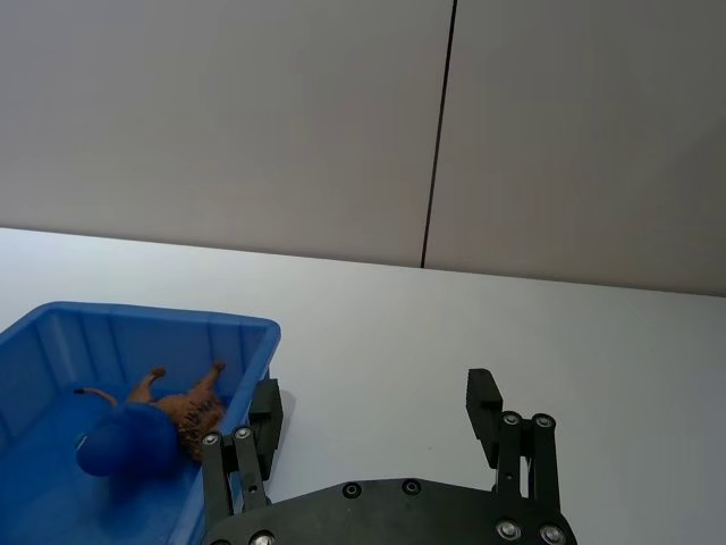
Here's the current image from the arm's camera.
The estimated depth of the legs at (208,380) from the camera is 32.0 cm.
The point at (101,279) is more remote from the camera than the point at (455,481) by 20.1 cm.
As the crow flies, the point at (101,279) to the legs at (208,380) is 26.9 cm.
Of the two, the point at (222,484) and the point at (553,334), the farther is the point at (553,334).
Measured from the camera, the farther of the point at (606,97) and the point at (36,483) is the point at (606,97).
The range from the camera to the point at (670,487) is 30.4 cm.
